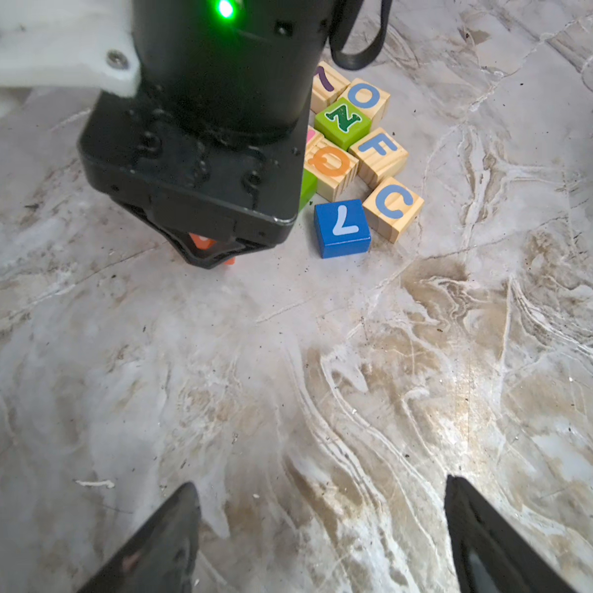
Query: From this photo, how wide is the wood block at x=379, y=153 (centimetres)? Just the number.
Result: 3.3
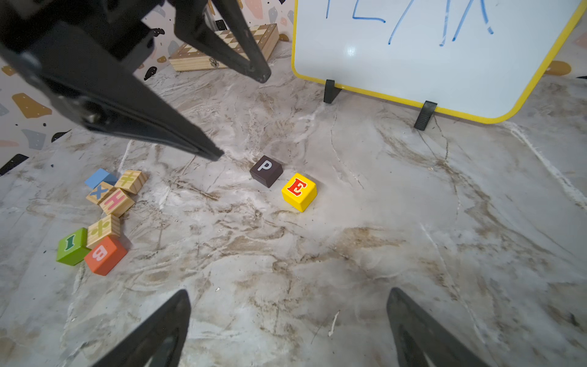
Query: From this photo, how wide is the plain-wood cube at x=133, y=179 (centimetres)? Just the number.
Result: 3.3
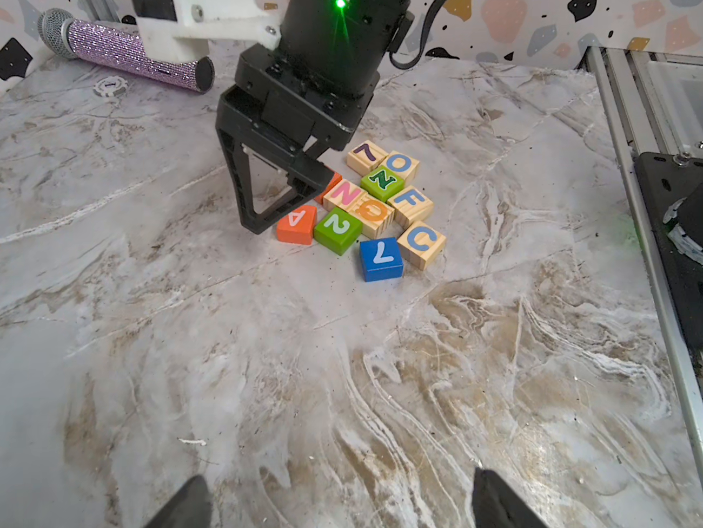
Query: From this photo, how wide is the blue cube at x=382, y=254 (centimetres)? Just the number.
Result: 3.1
